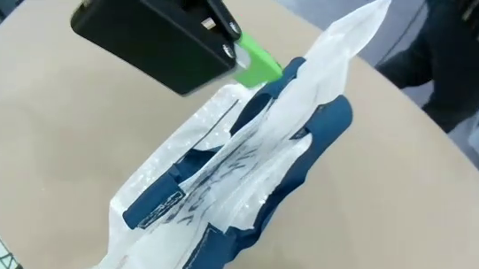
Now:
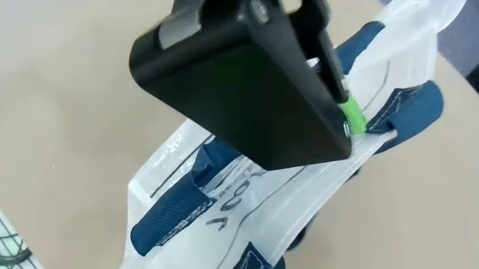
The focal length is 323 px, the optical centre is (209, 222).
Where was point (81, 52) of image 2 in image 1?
[70, 87]
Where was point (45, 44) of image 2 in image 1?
[37, 79]
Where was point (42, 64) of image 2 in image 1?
[33, 96]
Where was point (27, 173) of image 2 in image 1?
[19, 194]
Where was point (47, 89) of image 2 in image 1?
[38, 120]
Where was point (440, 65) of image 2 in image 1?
[385, 86]
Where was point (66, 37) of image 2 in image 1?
[56, 73]
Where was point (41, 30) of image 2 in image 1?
[32, 66]
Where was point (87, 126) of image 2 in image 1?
[74, 153]
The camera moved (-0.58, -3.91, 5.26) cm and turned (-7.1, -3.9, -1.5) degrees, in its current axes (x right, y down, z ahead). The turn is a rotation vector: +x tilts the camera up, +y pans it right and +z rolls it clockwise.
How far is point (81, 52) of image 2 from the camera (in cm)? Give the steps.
Same point in image 1: (70, 87)
Lens distortion: too large to triangulate
Estimated depth ≈ 42.4 cm
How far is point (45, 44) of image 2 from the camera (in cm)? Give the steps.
Same point in image 1: (37, 79)
Lens distortion: too large to triangulate
Estimated depth ≈ 44.0 cm
